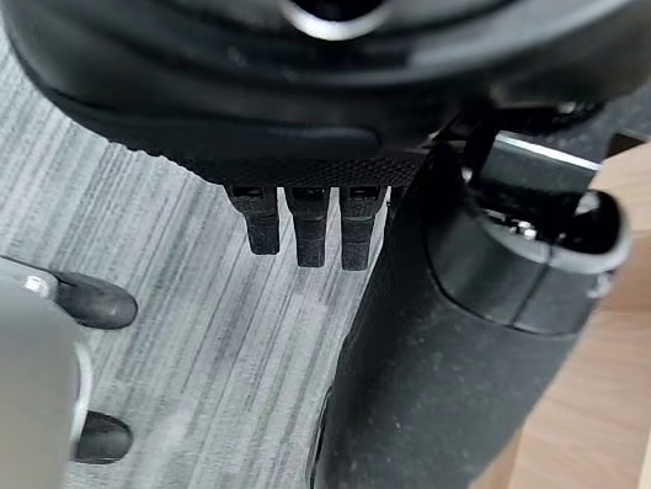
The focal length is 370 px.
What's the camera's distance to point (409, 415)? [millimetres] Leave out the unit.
67

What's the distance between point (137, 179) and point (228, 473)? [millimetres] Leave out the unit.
488

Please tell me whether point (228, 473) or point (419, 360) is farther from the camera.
point (228, 473)

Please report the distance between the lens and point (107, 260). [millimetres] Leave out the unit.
546

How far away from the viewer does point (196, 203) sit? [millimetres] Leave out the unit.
596

